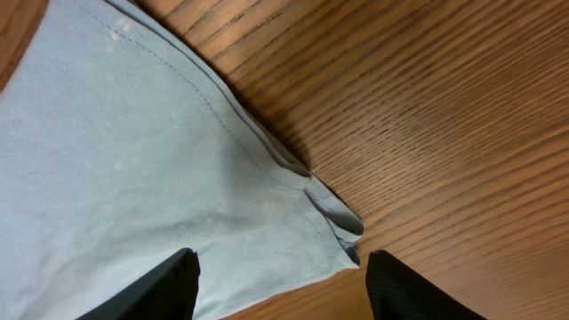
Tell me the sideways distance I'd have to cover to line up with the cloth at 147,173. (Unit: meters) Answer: left by 0.083
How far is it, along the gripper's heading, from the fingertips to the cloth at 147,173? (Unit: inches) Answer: 3.3
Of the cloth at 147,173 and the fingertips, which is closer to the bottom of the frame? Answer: the fingertips
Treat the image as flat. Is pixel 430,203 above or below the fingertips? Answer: above
